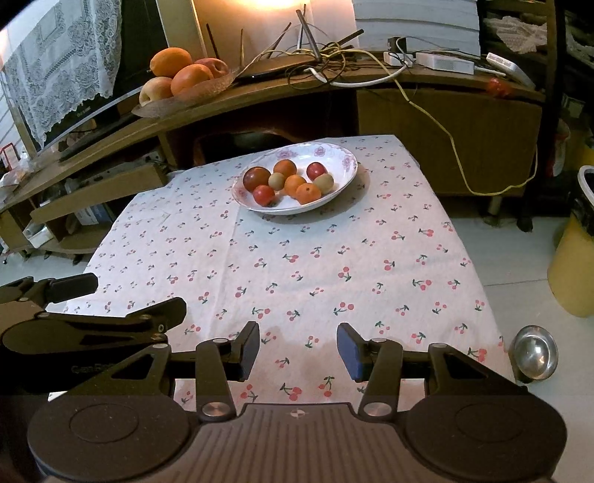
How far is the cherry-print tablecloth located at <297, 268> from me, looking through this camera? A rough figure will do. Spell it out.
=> Thirty centimetres.
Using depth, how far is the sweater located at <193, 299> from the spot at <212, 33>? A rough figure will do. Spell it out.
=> No sweater in this image.
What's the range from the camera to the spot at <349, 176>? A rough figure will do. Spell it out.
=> Thirty-five centimetres.
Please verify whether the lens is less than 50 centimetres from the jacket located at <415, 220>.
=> Not in view.
